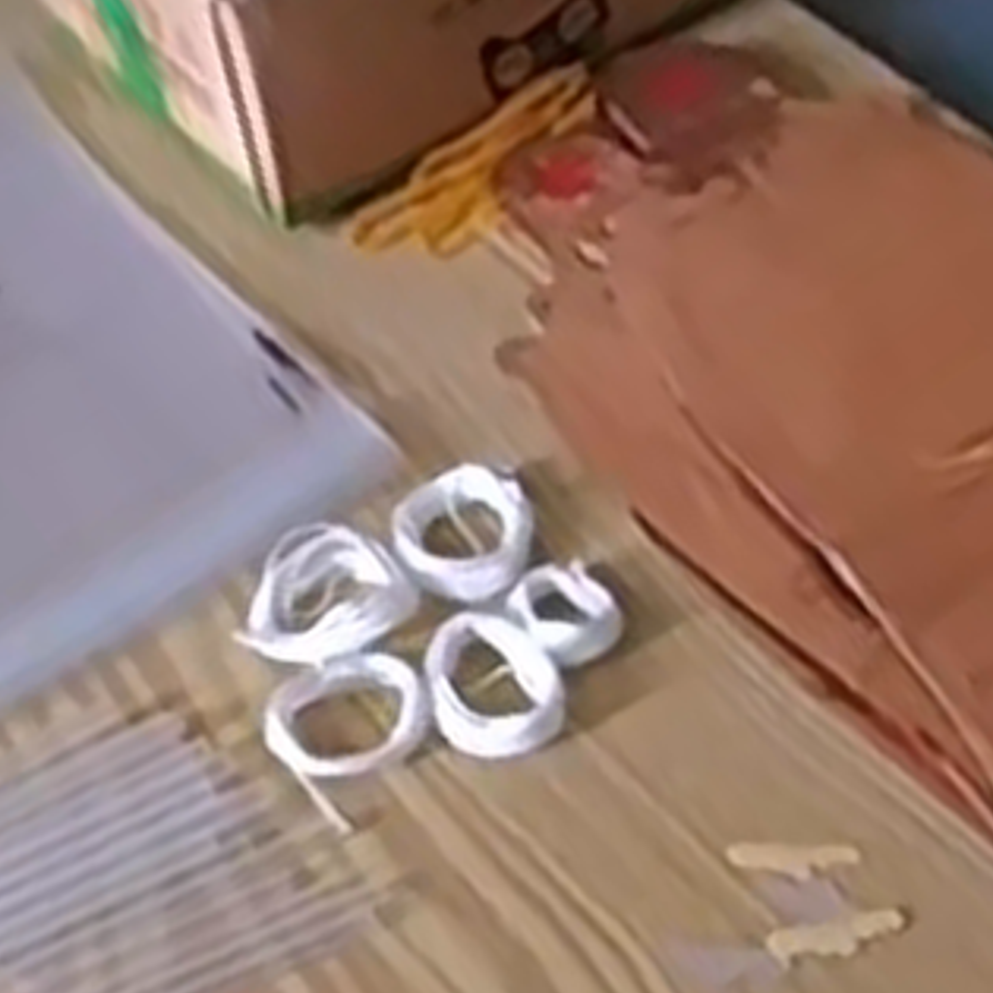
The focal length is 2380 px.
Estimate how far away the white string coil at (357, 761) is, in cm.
51.8
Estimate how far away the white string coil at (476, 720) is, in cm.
51.9
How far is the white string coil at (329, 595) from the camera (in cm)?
53.6
